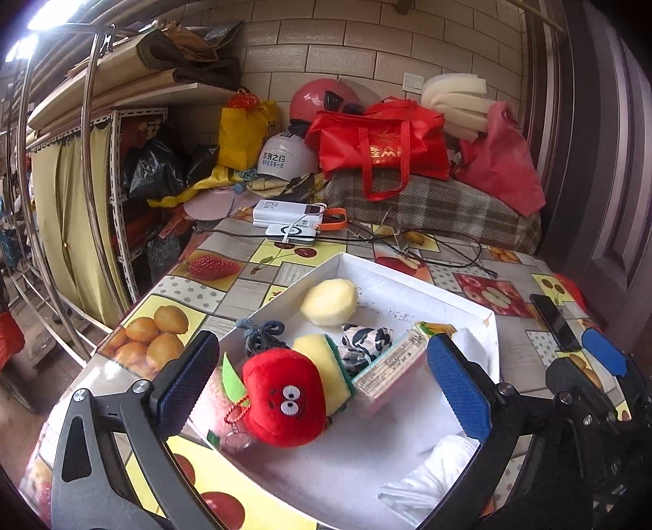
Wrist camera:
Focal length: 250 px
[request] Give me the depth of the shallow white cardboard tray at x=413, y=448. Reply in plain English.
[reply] It's 0.163 meters away.
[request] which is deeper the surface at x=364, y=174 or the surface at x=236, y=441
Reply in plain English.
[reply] The surface at x=364, y=174 is farther.
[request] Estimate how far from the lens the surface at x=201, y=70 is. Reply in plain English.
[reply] 0.544 meters.
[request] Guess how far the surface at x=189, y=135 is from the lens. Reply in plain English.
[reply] The camera is 0.894 meters from the surface at x=189, y=135.
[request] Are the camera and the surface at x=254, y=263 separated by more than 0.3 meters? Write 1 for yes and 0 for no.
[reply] 1
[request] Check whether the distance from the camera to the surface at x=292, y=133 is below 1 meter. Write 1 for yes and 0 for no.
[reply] 1
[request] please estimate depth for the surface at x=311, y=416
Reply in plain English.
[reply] Estimated at 0.124 meters.
